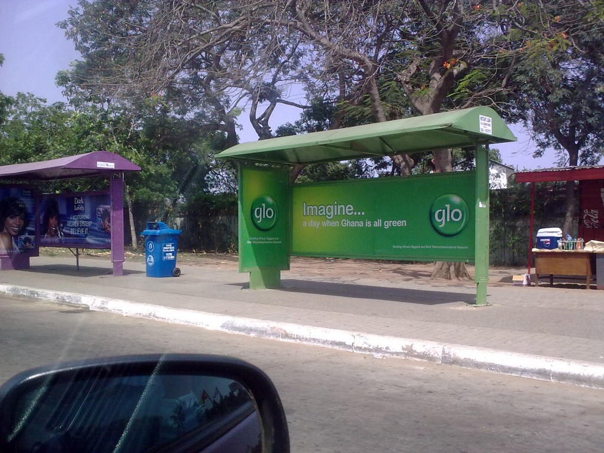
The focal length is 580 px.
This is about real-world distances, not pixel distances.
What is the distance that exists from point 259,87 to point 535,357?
36.0 ft

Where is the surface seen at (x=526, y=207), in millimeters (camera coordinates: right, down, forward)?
(7305, -624, 18922)

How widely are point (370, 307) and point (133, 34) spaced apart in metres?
13.8

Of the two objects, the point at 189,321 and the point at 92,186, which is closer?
the point at 189,321

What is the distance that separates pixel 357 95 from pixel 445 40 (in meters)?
3.83

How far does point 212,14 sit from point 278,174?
5.67m

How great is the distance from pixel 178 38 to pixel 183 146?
997 cm

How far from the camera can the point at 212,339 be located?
8.20 metres

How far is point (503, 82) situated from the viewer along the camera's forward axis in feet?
51.7

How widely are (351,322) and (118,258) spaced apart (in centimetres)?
845

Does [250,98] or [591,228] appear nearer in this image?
[591,228]

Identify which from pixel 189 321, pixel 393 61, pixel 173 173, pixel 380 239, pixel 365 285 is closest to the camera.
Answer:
pixel 189 321

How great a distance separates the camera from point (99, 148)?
21875 mm

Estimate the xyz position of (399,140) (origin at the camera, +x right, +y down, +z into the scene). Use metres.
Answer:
(1.81, -1.60, 10.79)

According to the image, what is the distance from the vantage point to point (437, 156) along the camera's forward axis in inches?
550

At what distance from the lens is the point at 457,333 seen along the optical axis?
25.5 ft

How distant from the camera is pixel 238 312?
9.48m

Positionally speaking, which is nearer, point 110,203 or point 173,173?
point 110,203

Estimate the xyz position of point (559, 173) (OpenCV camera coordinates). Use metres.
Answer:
(5.88, -1.21, 13.27)

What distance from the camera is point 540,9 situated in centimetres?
1267

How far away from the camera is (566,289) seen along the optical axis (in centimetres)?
1302

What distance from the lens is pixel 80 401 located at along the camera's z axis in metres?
1.80

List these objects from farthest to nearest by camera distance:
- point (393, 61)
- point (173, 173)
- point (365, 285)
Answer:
point (173, 173) → point (393, 61) → point (365, 285)
